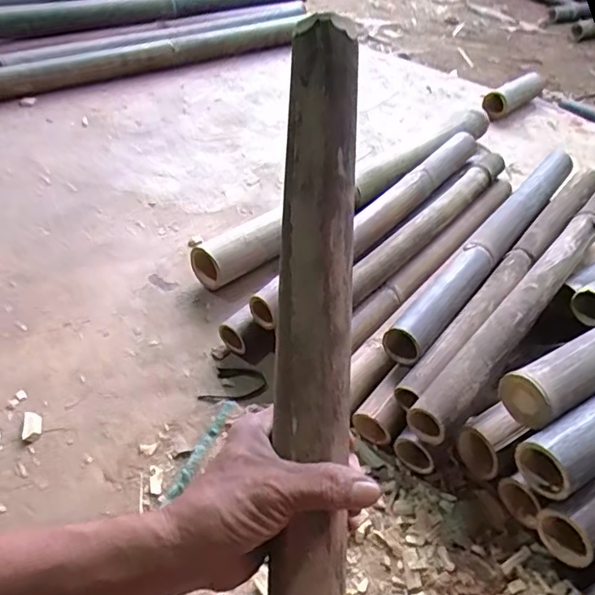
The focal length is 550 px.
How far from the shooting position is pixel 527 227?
914 millimetres

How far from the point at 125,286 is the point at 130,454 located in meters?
0.301

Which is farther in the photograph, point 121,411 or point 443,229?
point 443,229

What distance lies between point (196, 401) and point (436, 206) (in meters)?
0.536

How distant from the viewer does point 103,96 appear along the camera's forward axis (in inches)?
54.77

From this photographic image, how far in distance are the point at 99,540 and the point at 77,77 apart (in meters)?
1.292

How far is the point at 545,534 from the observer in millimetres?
564

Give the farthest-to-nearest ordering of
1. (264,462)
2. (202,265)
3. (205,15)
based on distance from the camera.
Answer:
(205,15), (202,265), (264,462)

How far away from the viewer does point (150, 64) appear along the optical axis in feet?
4.894

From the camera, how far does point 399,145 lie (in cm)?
127.5

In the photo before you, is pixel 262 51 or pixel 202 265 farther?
pixel 262 51

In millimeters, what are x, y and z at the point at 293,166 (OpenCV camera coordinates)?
(-3, -93, 390)

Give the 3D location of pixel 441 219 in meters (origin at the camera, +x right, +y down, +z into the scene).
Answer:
(0.249, -0.134, 0.953)

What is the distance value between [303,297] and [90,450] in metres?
0.437

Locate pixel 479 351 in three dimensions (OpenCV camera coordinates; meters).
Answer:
(0.221, 0.066, 0.671)

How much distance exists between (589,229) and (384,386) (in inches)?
17.53

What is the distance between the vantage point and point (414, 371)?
2.245 feet

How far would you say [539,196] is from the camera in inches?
38.89

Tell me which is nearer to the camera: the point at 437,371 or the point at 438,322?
the point at 437,371

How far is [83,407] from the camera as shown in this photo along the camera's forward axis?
72.7 cm

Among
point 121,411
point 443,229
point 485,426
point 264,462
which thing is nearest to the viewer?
point 264,462

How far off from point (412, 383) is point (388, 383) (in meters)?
0.057

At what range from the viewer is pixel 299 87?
0.397m
